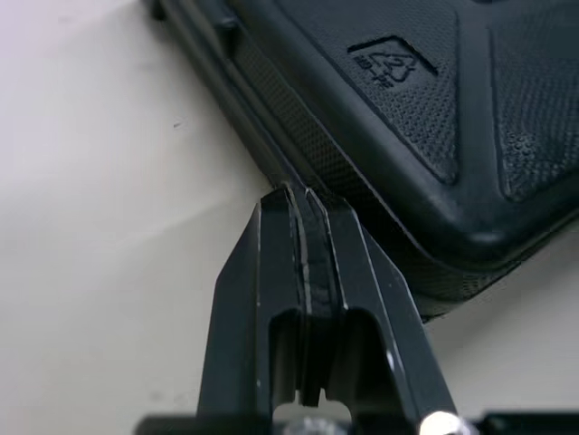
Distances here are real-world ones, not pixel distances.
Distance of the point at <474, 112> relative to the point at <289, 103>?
Estimated: 4.6 cm.
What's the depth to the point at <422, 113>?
Estimated at 8.1 cm.
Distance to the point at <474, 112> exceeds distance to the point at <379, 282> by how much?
2.1 cm more distance.
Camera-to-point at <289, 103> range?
It's about 9.7 cm away.
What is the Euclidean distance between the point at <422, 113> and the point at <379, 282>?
Straight line: 4.3 cm.
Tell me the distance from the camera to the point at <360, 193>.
Roughly 8.0 cm.
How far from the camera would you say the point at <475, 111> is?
The depth is 8.3 cm.
